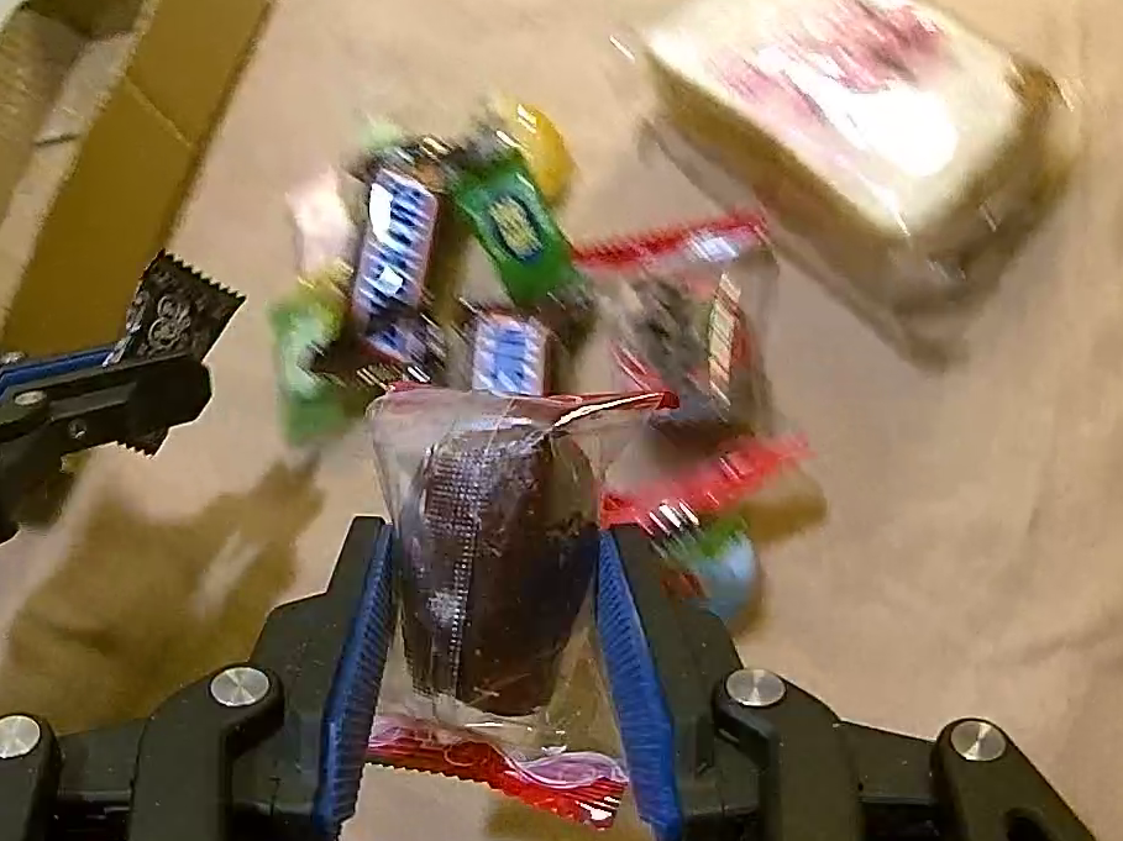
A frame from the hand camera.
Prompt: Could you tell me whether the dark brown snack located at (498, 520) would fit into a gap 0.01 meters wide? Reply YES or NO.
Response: NO

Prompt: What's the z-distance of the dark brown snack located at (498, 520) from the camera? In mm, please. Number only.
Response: 110

